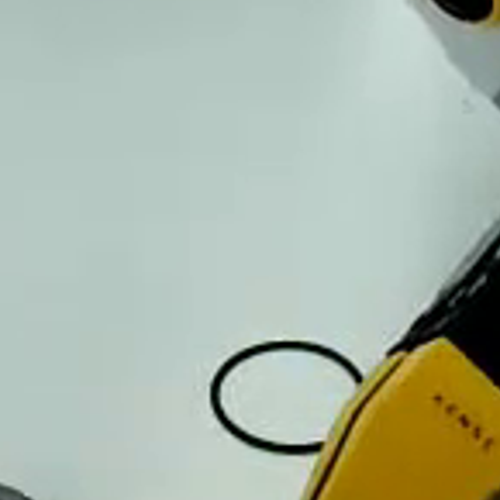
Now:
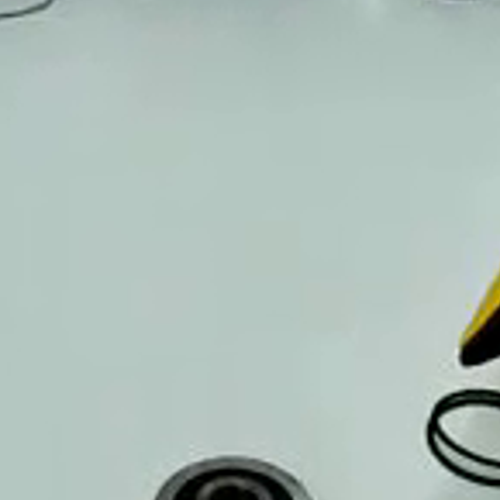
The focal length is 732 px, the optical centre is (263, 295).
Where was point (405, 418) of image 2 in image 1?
[186, 386]
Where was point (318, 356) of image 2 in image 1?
[78, 326]
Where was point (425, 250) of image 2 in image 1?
[207, 175]
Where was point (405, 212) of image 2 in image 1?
[185, 134]
